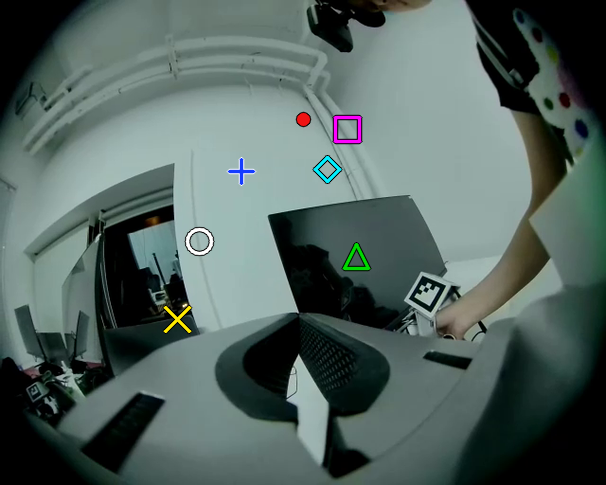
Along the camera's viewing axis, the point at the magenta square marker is 42.2 inches out.
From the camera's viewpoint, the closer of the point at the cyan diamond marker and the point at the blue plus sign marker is the point at the blue plus sign marker.
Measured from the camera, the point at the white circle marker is 23.1 inches away.
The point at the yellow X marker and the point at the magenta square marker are 68.3 inches apart.
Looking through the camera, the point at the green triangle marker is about 13.9 inches away.
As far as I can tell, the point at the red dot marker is 39.7 inches from the camera.
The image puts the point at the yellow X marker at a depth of 16.1 inches.
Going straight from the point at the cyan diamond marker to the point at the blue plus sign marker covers 23.1 inches.
